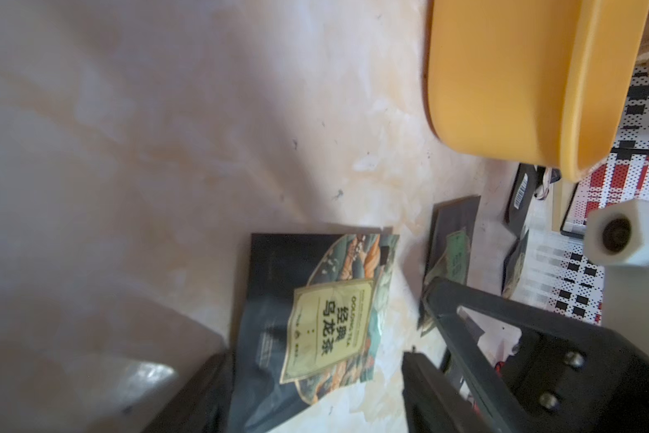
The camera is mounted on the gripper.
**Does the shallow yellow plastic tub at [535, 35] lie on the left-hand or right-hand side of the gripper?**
right

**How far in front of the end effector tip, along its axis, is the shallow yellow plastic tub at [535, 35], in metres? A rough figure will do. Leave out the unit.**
0.05

